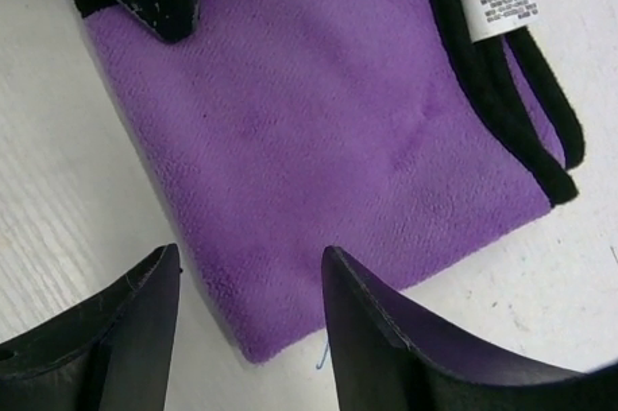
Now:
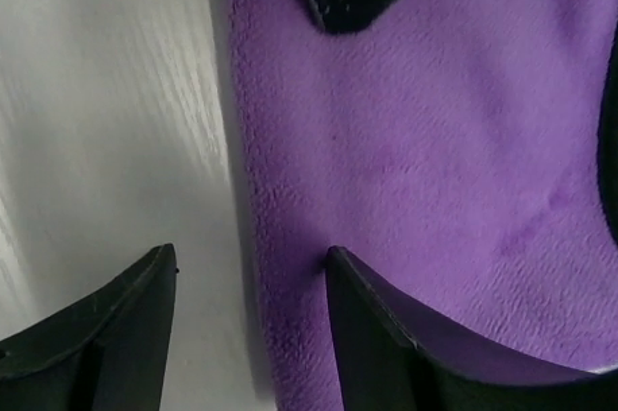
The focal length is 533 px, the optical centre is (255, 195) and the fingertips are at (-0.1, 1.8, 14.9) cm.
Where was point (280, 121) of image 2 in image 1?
[154, 116]
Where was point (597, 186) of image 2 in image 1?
[460, 87]
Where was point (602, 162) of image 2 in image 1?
[456, 66]
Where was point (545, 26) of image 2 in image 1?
out of view
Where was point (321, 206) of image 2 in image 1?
[209, 170]
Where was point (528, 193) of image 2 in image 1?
[399, 112]
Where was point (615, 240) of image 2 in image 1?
[486, 126]
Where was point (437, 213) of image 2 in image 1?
[316, 150]
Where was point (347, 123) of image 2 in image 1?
[212, 102]
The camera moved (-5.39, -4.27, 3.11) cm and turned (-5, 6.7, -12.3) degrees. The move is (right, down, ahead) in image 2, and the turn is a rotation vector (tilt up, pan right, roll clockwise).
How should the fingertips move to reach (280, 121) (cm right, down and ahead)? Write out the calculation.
Same point in image 1: (154, 116)
Lens distortion: small
With the camera's turn undone = (154, 116) rotated by (5, -6.7, 12.3) degrees = (111, 37)
Disparity in x = 111 - 280 = -169 px
Pixels from centre = 111 - 255 = -144 px
Depth = (focal length * move right - pixels from centre * move ahead) / disparity = (533 * (-5.39) - (-144) * 3.11) / (-169) = (-2872.87 - (-447.84)) / (-169) = -2425.03 / (-169) = 14.3 cm
Right of the camera = (x - centre x) * depth / focal length = (280 - 255) * 14.3 / 533 = 0.7 cm
Down from the camera = (y - centre y) * depth / focal length = (121 - 195) * 14.3 / 533 = -2.0 cm
Offset = (right, down, depth) - fingertips = (0.7, -2.0, 14.3) - (-0.1, 1.8, 14.9) = (0.8, -3.8, -0.6) cm
Between the fingers? no
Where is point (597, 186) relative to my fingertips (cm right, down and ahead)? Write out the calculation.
Same point in image 1: (460, 87)
Lens distortion: small
With the camera's turn undone = (460, 87) rotated by (5, -6.7, 12.3) degrees = (417, 82)
Disparity in x = 417 - 597 = -180 px
Pixels from centre = 417 - 255 = 162 px
Depth = (focal length * move right - pixels from centre * move ahead) / disparity = (533 * (-5.39) - 162 * 3.11) / (-180) = (-2872.87 - 503.82) / (-180) = -3376.69 / (-180) = 18.8 cm
Right of the camera: about 12.3 cm
Down from the camera: about -0.3 cm
Offset = (right, down, depth) - fingertips = (12.3, -0.3, 18.8) - (-0.1, 1.8, 14.9) = (12.4, -2.1, 3.9) cm
Between the fingers? no
